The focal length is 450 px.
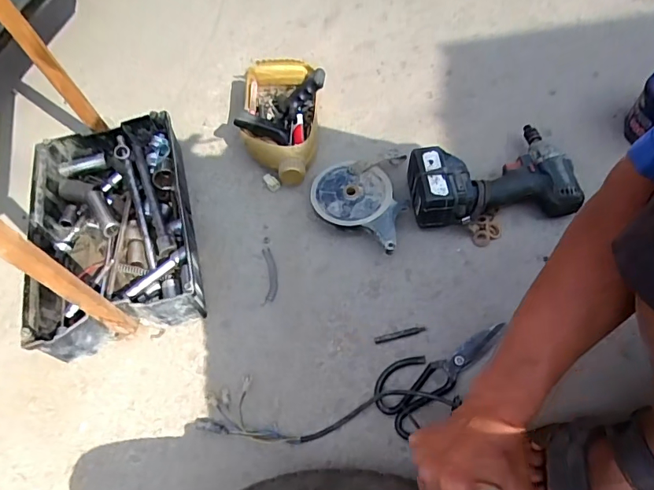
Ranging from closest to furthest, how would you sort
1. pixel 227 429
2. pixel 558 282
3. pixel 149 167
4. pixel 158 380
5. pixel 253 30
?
pixel 558 282, pixel 227 429, pixel 158 380, pixel 149 167, pixel 253 30

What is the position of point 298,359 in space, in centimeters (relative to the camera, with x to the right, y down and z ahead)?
(-3.8, 15.3, 60.0)

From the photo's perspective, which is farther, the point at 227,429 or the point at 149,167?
the point at 149,167

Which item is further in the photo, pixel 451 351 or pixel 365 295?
pixel 365 295

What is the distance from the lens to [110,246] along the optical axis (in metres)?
0.66

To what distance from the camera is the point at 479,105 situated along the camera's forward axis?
2.432 ft

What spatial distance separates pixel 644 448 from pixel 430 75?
1.990 feet

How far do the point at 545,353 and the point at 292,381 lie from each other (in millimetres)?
324

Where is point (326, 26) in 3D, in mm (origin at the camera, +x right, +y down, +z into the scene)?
(-1, -376, 782)

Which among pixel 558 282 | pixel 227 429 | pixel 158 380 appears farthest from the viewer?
pixel 158 380

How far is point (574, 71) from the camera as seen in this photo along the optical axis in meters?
0.74

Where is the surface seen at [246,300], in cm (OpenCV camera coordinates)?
(-11.5, 7.9, 64.7)

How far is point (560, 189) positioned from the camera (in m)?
0.61

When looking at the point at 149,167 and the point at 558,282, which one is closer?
the point at 558,282

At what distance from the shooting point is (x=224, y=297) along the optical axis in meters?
0.65

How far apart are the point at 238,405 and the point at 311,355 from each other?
111 mm

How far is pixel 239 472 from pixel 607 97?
2.576 ft

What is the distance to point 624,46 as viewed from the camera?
0.76m

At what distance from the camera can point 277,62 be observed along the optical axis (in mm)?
737

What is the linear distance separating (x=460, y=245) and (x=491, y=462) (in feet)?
1.13

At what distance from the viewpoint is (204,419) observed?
1.845 ft

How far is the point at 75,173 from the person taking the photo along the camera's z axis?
2.375ft

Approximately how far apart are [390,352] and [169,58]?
2.291 ft
